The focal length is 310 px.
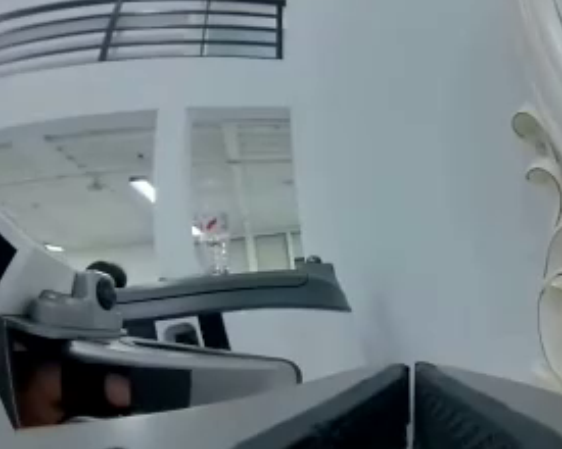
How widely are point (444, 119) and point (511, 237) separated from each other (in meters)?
0.223

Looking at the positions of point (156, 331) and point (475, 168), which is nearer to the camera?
point (475, 168)

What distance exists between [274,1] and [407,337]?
327.5 cm

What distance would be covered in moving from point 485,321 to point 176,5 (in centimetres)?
357.4

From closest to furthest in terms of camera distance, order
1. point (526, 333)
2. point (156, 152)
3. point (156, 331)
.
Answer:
point (526, 333), point (156, 331), point (156, 152)

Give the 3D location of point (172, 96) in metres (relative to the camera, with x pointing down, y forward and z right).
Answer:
(-0.931, 2.373, -0.858)

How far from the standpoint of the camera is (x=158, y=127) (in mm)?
2325

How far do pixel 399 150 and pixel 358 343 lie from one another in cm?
42.6

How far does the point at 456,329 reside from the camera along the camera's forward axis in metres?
0.458

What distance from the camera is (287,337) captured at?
554mm

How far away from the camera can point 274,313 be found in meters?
0.561

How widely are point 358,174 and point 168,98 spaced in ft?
6.581

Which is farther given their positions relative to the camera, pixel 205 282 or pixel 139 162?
pixel 139 162

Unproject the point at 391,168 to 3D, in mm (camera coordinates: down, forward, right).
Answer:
(-126, 650, 237)

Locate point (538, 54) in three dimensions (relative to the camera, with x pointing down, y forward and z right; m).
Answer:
(-0.172, 0.200, 0.231)

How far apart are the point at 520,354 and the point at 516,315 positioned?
5.7 centimetres

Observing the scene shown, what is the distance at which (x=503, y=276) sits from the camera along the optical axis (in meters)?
0.332

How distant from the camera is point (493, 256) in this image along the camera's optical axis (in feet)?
1.149

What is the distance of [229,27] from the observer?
271.1cm

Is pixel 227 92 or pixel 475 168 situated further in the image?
pixel 227 92

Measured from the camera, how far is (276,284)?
603mm

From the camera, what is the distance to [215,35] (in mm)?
2705

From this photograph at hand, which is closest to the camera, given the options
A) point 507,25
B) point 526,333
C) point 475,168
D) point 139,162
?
point 507,25
